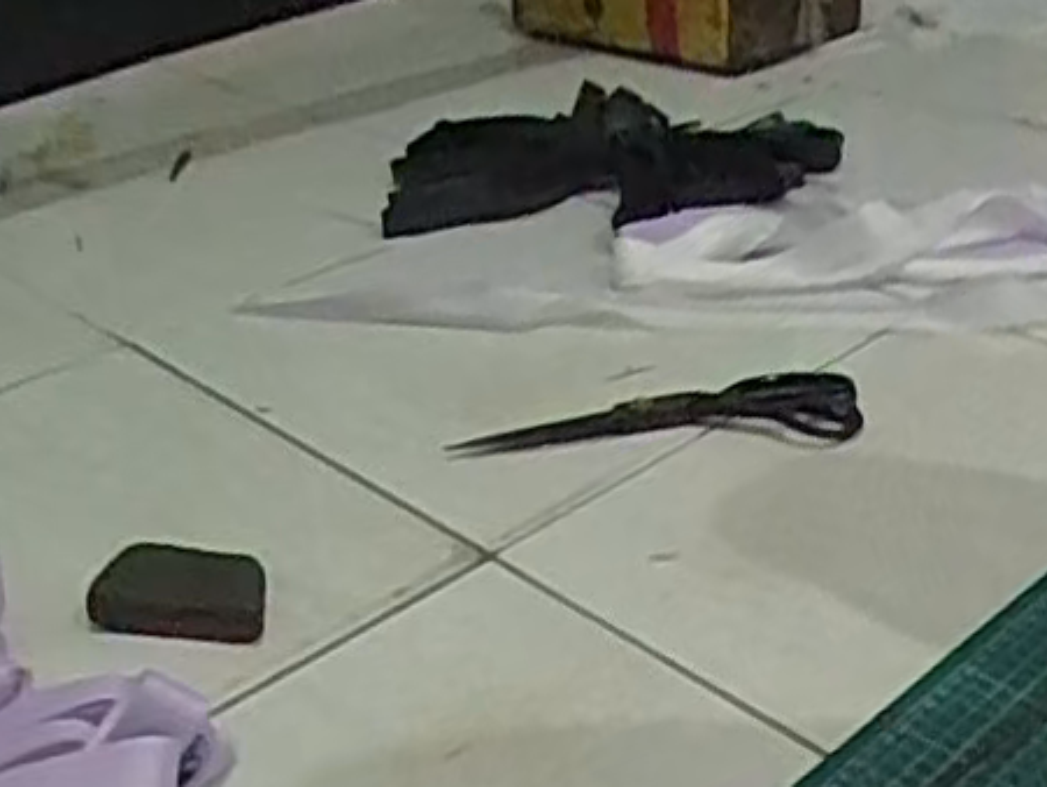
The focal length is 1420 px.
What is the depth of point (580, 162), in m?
1.19
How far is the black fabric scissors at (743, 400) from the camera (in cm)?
84.6
